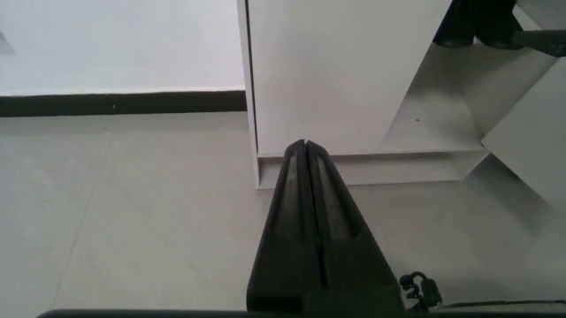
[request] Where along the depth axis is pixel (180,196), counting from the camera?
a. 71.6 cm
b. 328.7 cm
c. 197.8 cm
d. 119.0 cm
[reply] a
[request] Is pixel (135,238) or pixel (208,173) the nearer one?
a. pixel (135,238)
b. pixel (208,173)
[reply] a
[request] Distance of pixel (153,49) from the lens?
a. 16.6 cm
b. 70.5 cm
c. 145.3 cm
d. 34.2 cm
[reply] b
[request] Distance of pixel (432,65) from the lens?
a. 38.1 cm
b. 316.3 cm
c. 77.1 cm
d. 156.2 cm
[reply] c
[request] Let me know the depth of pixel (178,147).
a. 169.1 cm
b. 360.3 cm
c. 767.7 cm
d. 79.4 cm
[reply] d
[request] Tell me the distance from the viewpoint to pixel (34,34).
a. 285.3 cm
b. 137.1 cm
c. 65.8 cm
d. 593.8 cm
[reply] c
